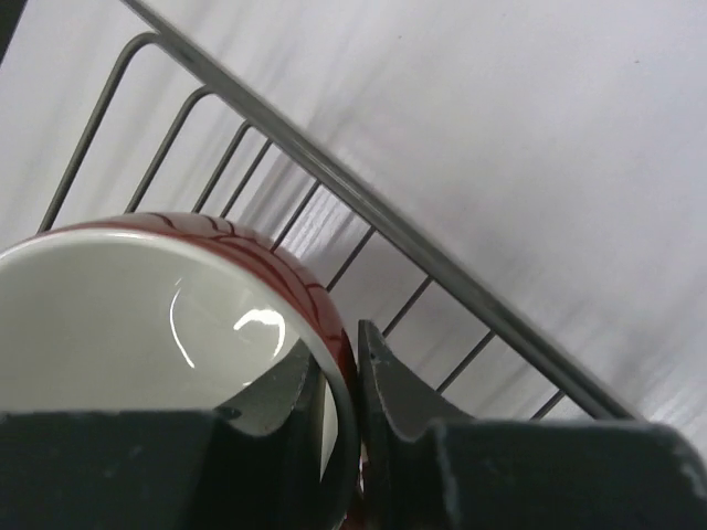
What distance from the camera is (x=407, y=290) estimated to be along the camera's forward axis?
0.191m

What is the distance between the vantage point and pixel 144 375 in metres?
0.154

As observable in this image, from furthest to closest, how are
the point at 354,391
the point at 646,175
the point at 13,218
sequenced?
the point at 13,218 > the point at 646,175 > the point at 354,391

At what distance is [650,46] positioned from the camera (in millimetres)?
153

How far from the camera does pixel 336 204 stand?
20.2 cm

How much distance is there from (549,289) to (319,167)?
4.44 inches

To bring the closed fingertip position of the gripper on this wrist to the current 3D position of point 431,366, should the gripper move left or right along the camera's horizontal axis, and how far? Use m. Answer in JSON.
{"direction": "right", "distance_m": 0.038}

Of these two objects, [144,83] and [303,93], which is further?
[144,83]

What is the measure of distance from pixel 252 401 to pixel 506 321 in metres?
0.126

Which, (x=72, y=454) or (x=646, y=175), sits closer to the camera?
(x=72, y=454)

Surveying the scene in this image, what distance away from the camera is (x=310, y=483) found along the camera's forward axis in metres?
0.079

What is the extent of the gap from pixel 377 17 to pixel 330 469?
0.599 ft

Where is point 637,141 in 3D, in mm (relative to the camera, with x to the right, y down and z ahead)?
(104, -46, 156)

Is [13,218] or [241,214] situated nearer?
[241,214]

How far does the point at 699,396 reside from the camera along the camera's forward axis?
0.502 ft

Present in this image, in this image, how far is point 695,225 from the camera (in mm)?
151

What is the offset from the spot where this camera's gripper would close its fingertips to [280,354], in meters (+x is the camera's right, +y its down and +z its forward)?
(-0.023, 0.011, 0.009)

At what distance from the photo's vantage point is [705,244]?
0.150 meters

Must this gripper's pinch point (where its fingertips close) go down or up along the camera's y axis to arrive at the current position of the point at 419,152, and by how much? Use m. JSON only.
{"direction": "up", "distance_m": 0.070}

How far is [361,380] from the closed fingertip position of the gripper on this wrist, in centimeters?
4.4

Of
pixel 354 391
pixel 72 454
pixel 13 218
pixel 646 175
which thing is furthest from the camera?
pixel 13 218

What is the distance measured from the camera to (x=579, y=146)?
0.535 feet

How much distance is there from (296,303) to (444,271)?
97 mm

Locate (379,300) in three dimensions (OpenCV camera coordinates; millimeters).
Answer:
(12, 15, 195)

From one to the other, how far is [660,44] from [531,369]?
0.418 ft

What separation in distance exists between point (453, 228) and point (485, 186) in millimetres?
21

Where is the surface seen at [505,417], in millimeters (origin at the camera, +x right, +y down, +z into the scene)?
(63, 62, 178)
